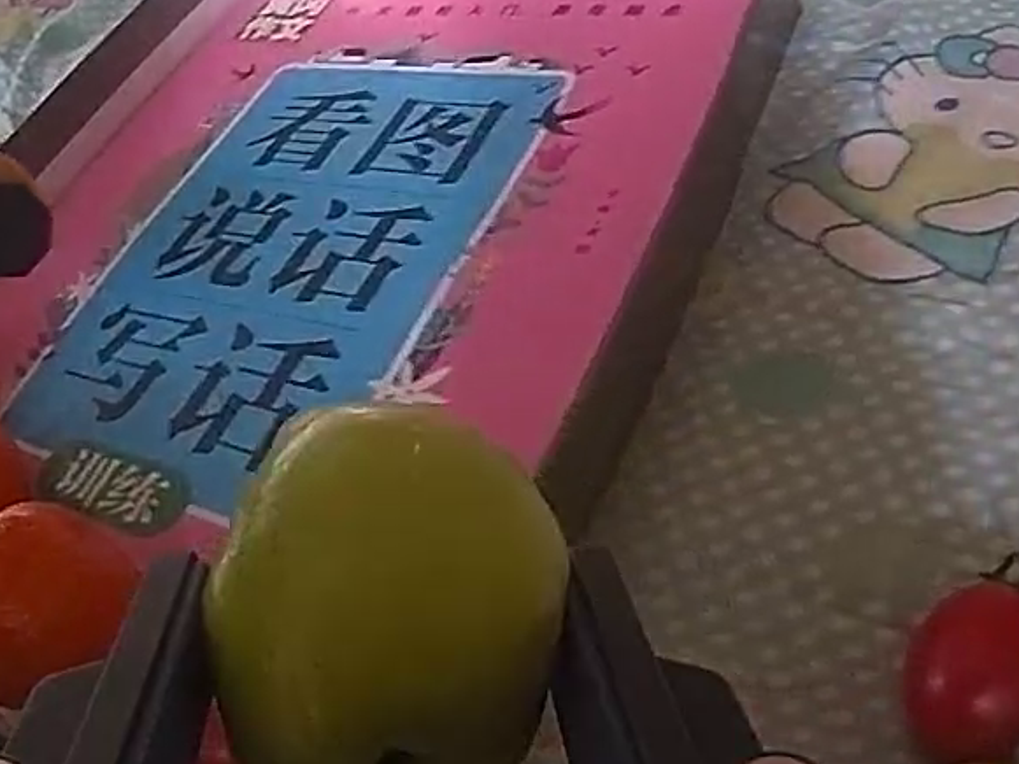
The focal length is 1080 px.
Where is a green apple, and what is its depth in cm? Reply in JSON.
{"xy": [383, 619], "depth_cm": 9.9}
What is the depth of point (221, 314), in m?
0.29
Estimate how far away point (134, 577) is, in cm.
20.9
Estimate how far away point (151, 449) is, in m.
0.26
